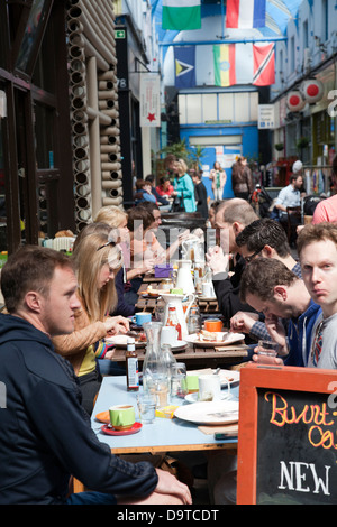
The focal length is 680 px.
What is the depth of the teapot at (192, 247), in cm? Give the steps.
Opposite edges: (192, 235), (192, 262)
Actual span ≈ 28.0 cm
Span in the image = 262 - 235 = 27 px
Depth = focal length × actual span / span in the image = 680 × 28.0 / 27 = 705.2 cm
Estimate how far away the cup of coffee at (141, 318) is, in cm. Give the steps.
Opposite edges: (133, 319), (151, 319)
Actual span ≈ 12.0 cm
Span in the image = 151 - 133 = 18 px
Depth = focal length × actual span / span in the image = 680 × 12.0 / 18 = 453.3 cm
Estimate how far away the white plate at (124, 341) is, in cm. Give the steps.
Opposite edges: (105, 341), (145, 341)
Actual span ≈ 23.3 cm
Span in the image = 145 - 105 = 40 px
Depth = focal length × actual span / span in the image = 680 × 23.3 / 40 = 396.1 cm
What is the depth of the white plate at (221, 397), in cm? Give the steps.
Opposite edges: (184, 398), (232, 394)
Actual span ≈ 20.8 cm
Span in the image = √((232 - 184)² + (398 - 394)²) = 48 px
Depth = focal length × actual span / span in the image = 680 × 20.8 / 48 = 294.7 cm
